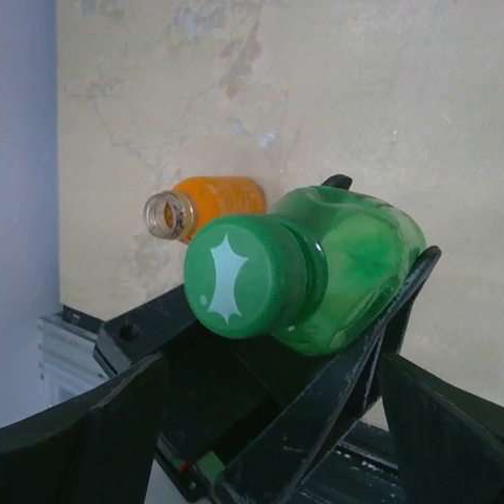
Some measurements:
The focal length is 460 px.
### Compute the distance from the fingertips to the green bottle at x=298, y=270. Roughly is fine.
52 mm

### Is the gap between the fingertips and the green cap at x=245, y=259 smaller than 24 mm?
no

### How far does the hand need to go straight ahead to be even with the orange bottle at x=205, y=198? Roughly is fine.
228 mm

### Where does the orange bottle at x=205, y=198 sit, left or right, with respect to the gripper?
left

